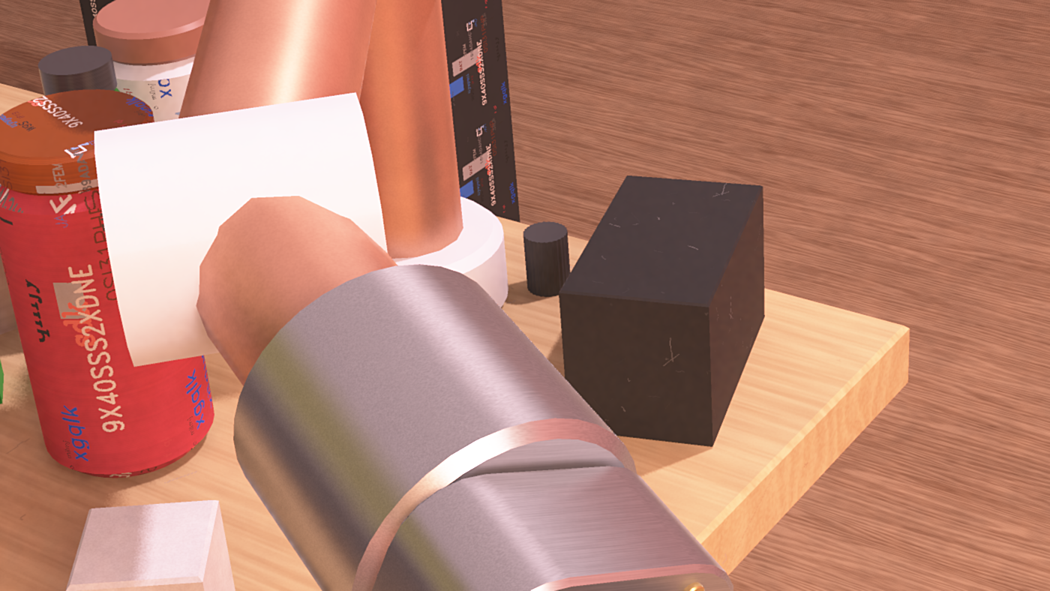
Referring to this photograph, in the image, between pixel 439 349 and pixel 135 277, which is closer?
pixel 439 349

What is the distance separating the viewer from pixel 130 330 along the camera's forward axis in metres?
0.482

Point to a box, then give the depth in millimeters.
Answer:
[666,307], 711 millimeters

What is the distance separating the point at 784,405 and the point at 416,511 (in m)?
0.387

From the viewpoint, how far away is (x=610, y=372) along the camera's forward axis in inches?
28.85

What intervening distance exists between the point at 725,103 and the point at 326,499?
2.599 m

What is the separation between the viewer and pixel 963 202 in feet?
8.651

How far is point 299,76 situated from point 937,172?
7.515 feet

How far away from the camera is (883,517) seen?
205.2cm

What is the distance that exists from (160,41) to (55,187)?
16.8 cm

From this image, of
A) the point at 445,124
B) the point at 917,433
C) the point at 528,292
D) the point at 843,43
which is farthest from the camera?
the point at 843,43

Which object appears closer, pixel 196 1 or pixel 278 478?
pixel 278 478

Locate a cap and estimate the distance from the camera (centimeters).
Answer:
(546, 258), 83.3 centimeters

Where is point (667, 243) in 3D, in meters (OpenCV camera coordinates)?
(0.054, -0.020, 0.747)

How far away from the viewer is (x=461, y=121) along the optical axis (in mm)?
2380

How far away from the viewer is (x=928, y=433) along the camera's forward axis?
85.71 inches

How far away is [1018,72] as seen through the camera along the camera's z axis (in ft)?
9.793

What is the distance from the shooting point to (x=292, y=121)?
490mm

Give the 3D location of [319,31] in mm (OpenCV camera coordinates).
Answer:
(-56, -71, 533)
